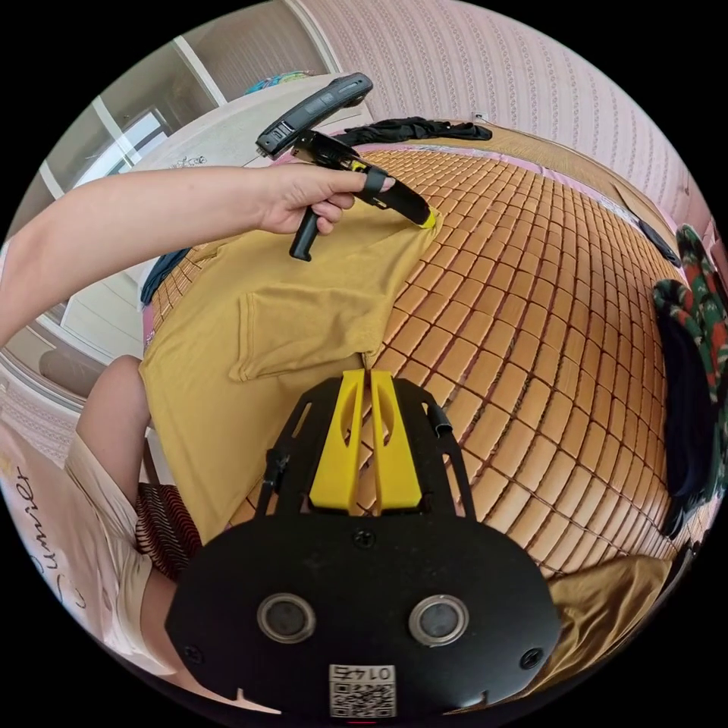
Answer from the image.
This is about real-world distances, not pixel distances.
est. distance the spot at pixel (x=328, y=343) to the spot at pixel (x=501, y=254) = 25.1cm
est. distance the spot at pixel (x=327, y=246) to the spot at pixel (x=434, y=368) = 26.5cm
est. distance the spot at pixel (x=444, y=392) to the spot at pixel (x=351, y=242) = 26.6cm
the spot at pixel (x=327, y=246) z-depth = 30.9cm
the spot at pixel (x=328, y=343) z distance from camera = 22.5cm
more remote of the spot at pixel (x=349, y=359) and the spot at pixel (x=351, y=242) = the spot at pixel (x=351, y=242)
